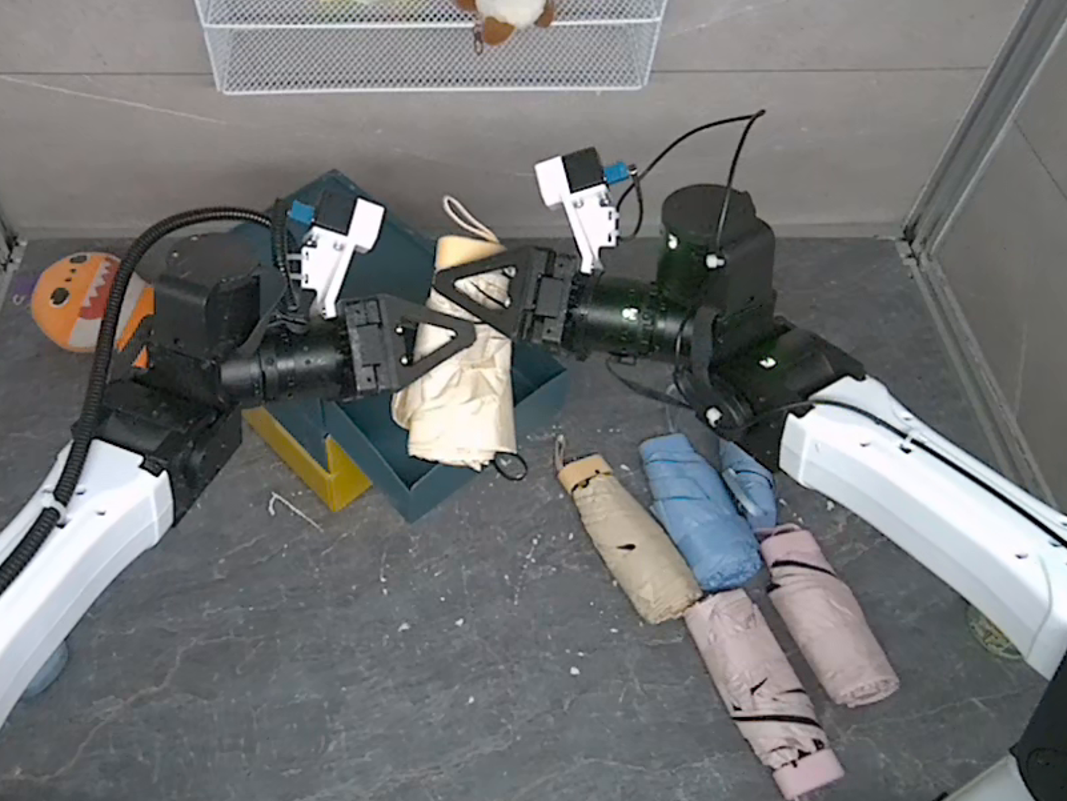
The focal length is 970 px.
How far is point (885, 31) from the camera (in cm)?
104.7
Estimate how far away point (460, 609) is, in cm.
91.9
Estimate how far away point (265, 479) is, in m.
1.015
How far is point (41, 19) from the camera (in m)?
1.043
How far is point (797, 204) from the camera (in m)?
1.238
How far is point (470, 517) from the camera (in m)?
0.985
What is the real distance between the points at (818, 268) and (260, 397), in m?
0.835
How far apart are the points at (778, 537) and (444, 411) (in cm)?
46.1
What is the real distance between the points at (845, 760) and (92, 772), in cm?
64.4
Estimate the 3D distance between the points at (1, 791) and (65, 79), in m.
0.725
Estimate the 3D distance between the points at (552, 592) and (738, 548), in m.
0.180
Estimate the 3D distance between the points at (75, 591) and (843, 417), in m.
0.433
